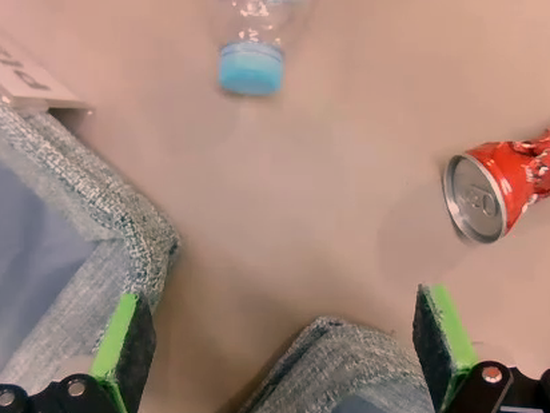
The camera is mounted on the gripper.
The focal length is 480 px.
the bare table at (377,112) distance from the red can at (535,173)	10 cm
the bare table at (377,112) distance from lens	27 cm
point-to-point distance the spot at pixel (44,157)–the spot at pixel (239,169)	12 cm
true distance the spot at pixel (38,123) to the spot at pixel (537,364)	32 cm
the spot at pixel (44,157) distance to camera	15 cm
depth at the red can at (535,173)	23 cm
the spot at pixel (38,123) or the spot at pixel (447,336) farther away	the spot at pixel (38,123)
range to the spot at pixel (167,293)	25 cm
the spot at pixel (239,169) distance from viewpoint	26 cm
